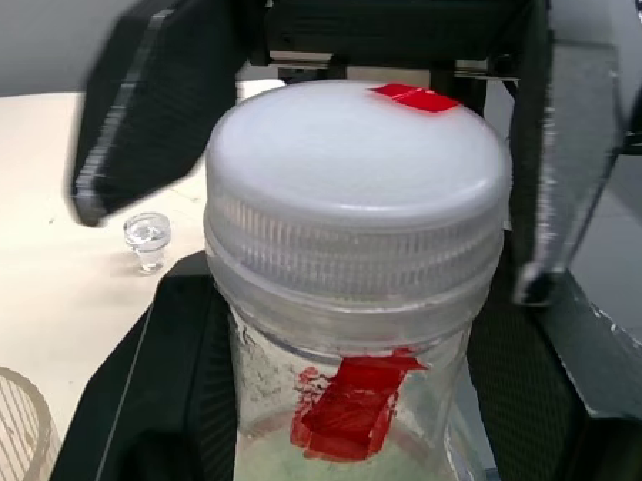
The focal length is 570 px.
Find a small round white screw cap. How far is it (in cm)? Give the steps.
Pixel: (355, 177)
Endpoints: (206, 210), (504, 217)
Apparent size = √((504 - 206)² + (217 - 210)²) = 298 px
Physical size ≈ 3.3 cm
Depth = focal length × physical size / apparent size = 570 × 3.3 / 298 = 6.3 cm
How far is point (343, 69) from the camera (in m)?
0.125
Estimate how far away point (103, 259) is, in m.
0.362
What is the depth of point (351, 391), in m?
0.066
